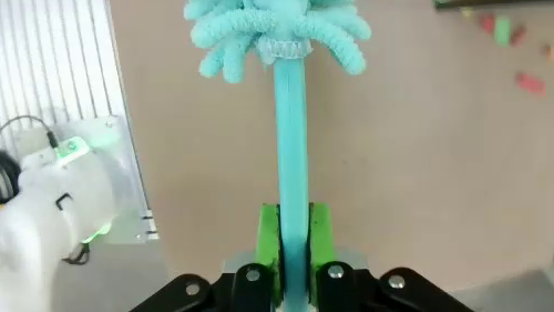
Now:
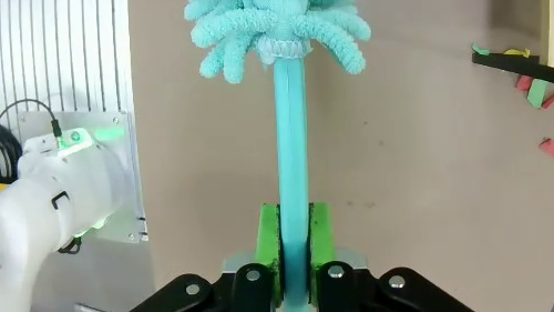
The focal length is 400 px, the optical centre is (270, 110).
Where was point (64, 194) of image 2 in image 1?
[68, 196]
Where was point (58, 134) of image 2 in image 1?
[55, 146]
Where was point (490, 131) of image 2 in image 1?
[463, 73]
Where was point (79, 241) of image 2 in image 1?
[87, 248]
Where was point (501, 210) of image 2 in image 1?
[487, 148]
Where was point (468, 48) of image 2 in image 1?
out of view
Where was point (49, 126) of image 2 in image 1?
[45, 139]
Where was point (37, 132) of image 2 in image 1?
[33, 148]
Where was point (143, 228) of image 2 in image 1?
[149, 226]
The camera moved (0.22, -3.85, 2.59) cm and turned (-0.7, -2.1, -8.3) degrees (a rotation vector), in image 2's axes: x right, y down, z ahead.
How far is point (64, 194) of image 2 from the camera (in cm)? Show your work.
Match in image 1: (68, 196)
Lens distortion: too large to triangulate
Depth by eye ≈ 50.3 cm
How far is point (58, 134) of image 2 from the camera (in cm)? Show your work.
Match in image 1: (55, 146)
Lens distortion: too large to triangulate
Depth by eye ≈ 59.2 cm
